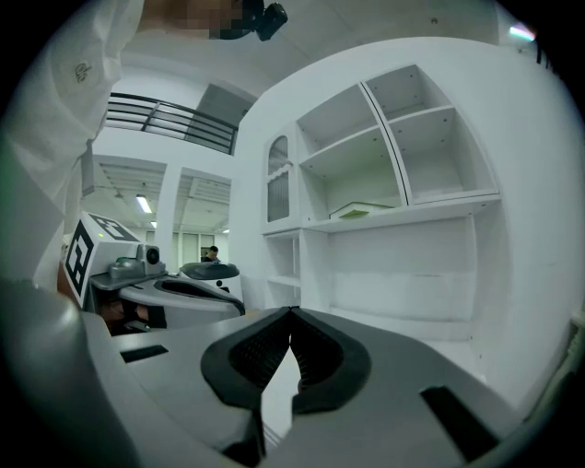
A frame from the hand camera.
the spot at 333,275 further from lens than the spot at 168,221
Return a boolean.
False
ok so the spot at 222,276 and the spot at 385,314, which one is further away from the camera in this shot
spot at 222,276
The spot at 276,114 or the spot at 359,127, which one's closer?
spot at 359,127
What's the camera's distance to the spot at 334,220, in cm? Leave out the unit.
49.8
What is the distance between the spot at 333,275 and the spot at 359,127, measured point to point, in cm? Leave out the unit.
87.4
